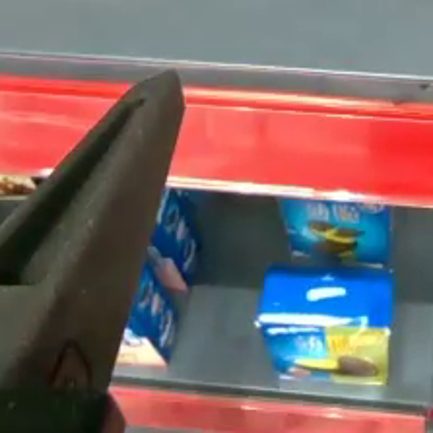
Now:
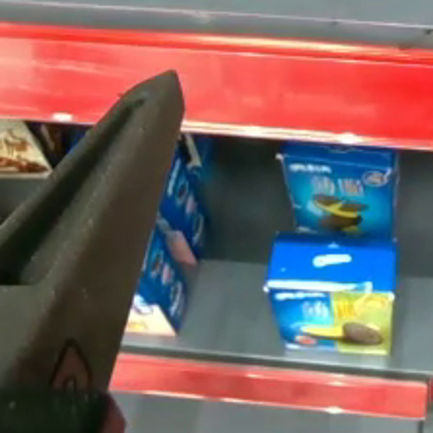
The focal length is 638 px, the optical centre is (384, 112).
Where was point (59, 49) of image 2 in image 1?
[30, 101]
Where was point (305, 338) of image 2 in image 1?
[299, 370]
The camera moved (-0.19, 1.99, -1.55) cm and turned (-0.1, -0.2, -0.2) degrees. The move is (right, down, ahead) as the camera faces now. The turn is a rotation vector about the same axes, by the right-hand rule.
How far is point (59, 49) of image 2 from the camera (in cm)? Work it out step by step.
Same point in image 1: (30, 101)
Lens distortion: small
With the camera's turn undone = (30, 101) rotated by (0.1, 0.2, 0.2) degrees = (33, 99)
Parallax in y = 99 - 49 = 50 px
Pixels from centre = 99 - 112 = -13 px
Depth = (focal length * move down - pixels from centre * move ahead) / parallax = (638 * 1.99 - (-13) * (-1.55)) / 50 = (1269.62 - 20.15) / 50 = 1249.47 / 50 = 25.0 cm
